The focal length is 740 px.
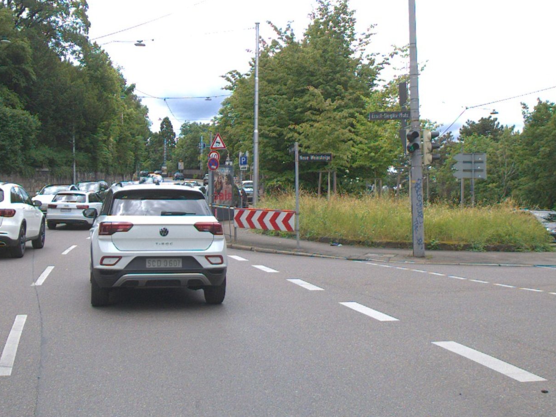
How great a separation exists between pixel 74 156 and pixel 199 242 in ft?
177

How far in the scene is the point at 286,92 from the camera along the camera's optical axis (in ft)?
127

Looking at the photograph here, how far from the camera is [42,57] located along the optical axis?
183ft

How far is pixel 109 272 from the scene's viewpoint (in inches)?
336

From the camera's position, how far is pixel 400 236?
21.3 meters

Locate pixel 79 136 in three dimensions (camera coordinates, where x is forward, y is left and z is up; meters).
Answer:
(61.90, 16.87, 5.80)

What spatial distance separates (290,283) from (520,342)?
5199 millimetres

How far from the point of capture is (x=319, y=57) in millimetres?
38045

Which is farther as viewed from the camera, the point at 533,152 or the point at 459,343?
the point at 533,152

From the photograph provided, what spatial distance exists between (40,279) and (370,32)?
31.7 meters

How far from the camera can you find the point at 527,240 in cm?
2239

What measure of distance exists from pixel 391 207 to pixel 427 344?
692 inches

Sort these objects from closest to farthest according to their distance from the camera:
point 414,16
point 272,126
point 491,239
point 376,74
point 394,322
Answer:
point 394,322 → point 414,16 → point 491,239 → point 272,126 → point 376,74

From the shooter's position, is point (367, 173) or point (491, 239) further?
point (367, 173)

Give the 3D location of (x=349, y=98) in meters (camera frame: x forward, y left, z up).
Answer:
(36.23, -3.50, 5.12)

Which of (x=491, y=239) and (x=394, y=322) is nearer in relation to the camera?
(x=394, y=322)

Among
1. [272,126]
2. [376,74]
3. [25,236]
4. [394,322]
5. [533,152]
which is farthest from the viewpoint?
[533,152]

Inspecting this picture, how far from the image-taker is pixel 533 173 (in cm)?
6285

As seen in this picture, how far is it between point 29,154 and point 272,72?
1996 centimetres

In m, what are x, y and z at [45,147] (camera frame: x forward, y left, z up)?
(53.12, 16.98, 4.22)

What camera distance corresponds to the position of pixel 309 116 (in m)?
37.3

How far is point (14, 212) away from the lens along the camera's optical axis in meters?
15.6

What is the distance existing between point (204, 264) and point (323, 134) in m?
22.2
